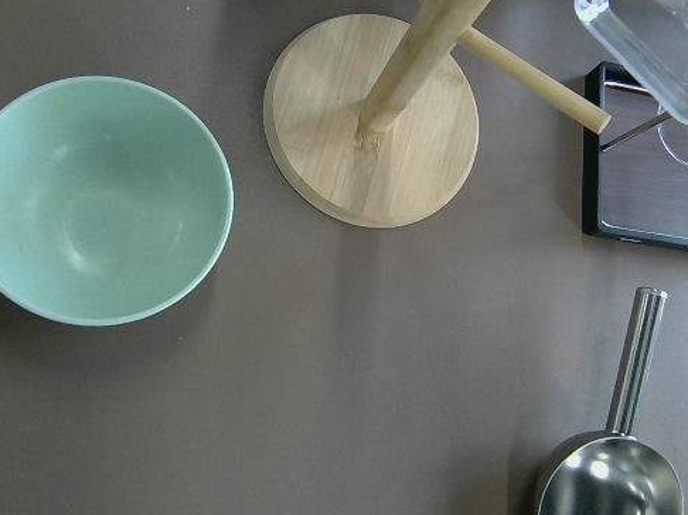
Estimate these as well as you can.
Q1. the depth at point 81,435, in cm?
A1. 37.3 cm

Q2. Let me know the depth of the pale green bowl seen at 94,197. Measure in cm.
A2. 38.7 cm

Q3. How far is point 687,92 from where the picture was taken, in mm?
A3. 229 mm

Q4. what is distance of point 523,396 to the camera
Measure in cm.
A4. 43.7 cm

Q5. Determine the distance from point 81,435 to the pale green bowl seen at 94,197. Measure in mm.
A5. 136 mm

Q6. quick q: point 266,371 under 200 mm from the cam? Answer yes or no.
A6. no

